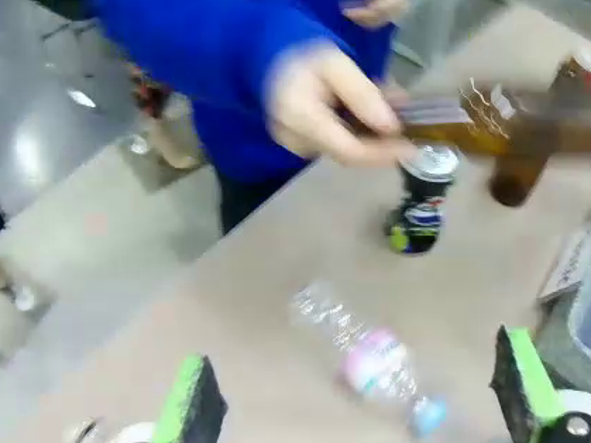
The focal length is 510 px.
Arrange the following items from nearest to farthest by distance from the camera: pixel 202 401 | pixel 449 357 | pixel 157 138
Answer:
pixel 202 401 → pixel 449 357 → pixel 157 138

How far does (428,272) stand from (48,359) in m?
1.186

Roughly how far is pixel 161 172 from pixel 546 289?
1418mm

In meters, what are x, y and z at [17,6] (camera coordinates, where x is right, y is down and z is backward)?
(-1.544, -1.167, -2.354)

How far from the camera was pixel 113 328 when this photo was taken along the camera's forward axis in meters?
1.360

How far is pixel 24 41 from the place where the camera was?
7.091ft

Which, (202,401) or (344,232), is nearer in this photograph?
(202,401)

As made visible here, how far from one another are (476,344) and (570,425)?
1.347 feet

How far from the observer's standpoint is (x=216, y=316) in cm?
47.8

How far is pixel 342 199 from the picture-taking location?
570 millimetres

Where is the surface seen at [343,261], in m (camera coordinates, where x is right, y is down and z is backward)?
(0.049, 0.041, -0.523)

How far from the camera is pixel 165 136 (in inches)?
65.91

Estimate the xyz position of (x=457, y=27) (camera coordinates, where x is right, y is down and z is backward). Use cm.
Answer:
(81.1, -98.8, -237.8)

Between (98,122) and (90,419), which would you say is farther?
(98,122)

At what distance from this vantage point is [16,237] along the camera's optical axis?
4.969 ft

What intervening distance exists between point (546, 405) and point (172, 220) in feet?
5.076

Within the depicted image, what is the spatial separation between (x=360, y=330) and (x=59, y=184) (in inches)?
58.64

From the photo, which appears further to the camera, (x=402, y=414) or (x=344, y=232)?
(x=344, y=232)

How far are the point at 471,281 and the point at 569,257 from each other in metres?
0.116

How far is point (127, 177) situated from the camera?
66.29 inches

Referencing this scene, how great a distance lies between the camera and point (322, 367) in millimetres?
454

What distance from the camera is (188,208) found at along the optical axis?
1613 mm

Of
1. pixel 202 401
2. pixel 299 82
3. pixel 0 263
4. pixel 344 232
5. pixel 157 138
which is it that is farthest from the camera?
pixel 157 138
